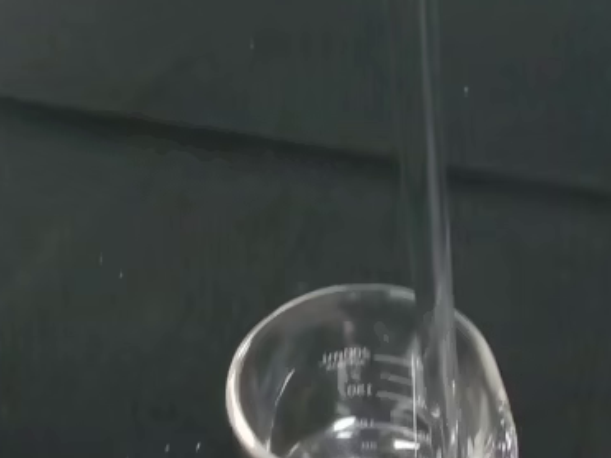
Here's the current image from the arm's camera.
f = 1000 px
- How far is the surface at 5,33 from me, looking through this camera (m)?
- About 0.58 meters.
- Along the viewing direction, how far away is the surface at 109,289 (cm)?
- About 42 centimeters.
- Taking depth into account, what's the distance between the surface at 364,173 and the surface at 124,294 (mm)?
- About 123 millimeters.
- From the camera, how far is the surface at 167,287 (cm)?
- About 42 centimeters.
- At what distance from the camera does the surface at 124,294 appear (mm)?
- About 416 millimeters.
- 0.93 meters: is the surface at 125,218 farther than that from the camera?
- No.
